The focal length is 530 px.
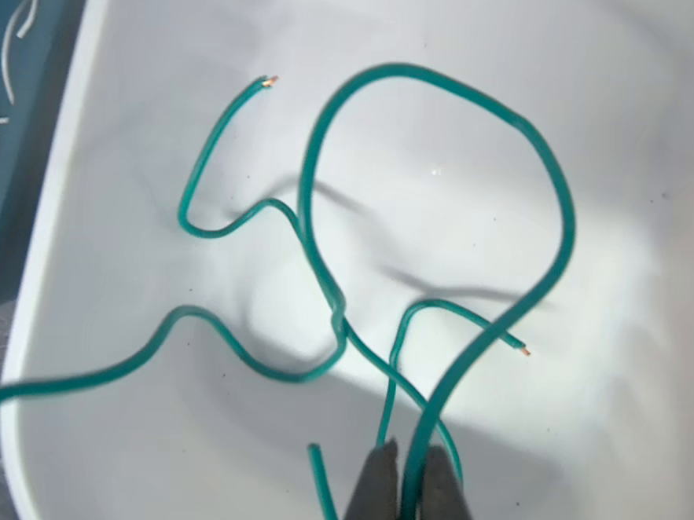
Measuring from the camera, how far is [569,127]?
0.154m

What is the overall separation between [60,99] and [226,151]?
53 millimetres

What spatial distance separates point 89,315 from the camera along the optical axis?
15.6 centimetres

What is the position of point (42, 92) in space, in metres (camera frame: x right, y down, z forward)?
(-0.072, -0.038, 0.131)

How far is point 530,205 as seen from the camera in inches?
6.35

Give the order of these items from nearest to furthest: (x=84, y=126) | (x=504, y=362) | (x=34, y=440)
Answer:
(x=84, y=126) → (x=34, y=440) → (x=504, y=362)

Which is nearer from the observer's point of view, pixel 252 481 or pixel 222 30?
pixel 222 30

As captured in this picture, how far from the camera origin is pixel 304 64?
174 mm

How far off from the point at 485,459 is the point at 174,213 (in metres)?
0.124

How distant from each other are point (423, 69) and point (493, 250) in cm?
5.9

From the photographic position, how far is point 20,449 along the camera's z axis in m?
0.150

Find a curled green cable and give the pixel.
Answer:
[563, 196]

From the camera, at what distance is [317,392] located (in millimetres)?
193

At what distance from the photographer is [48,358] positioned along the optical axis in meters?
0.150

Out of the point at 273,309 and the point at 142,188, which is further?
the point at 273,309

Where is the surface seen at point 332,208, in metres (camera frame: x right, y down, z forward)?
(-0.004, -0.017, 0.180)

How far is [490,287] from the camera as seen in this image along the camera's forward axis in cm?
17.0
